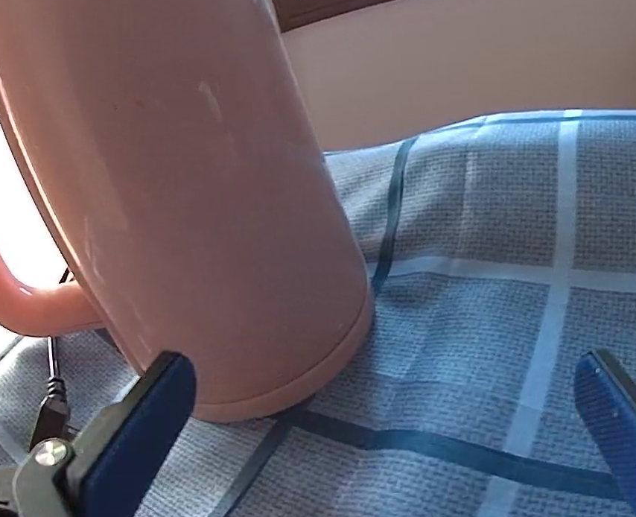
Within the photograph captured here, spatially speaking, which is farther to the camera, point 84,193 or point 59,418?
point 59,418

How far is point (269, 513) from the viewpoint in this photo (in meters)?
0.16

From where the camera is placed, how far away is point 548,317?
19.0 centimetres

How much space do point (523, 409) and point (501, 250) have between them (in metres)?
0.09

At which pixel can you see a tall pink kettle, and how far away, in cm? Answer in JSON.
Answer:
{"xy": [159, 132], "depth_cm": 14.9}

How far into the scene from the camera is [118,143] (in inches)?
5.75

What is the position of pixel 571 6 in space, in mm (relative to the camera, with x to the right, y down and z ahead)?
(808, -824, 1152)

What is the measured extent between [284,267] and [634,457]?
148 mm

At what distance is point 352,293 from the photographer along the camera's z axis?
0.22 metres

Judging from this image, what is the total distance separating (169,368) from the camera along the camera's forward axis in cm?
10.6

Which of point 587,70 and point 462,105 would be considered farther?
point 587,70

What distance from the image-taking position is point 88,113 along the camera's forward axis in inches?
5.44

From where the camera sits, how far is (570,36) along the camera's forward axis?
119.6 cm

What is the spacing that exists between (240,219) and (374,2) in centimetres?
92.8

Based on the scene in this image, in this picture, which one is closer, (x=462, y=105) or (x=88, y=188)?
(x=88, y=188)

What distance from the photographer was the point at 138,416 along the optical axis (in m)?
0.09

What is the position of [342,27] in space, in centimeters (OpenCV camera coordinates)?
(4.3, -50.0, 90.1)

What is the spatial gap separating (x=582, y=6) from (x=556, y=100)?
1.205 feet
